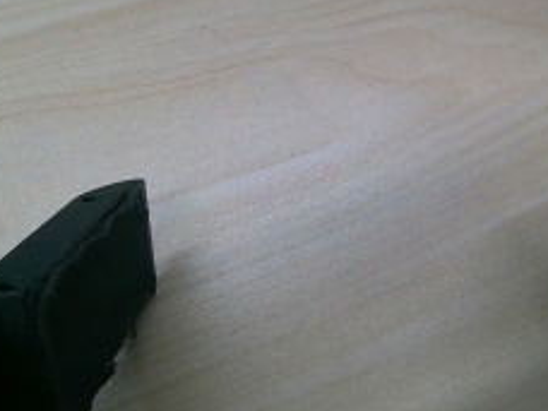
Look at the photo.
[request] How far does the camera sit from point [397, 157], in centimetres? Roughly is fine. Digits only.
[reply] 11
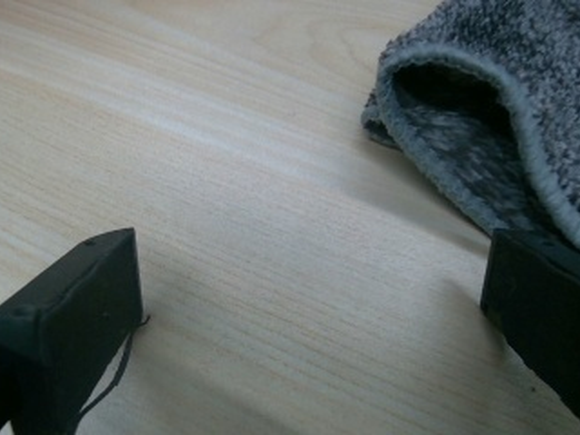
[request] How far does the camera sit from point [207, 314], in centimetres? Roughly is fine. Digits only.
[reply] 10
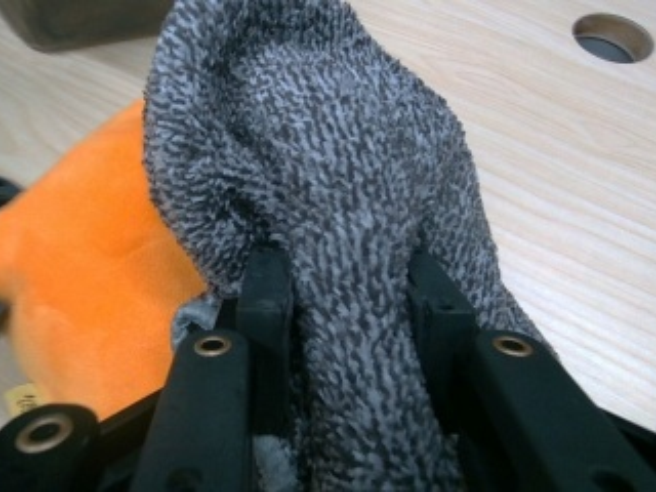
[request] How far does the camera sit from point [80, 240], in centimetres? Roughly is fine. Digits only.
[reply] 11
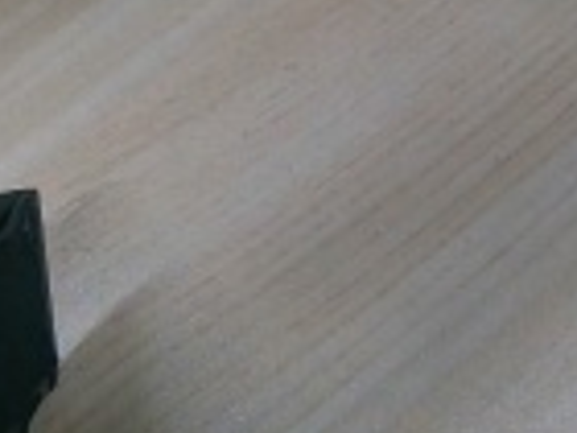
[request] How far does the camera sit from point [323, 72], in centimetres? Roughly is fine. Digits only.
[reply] 12
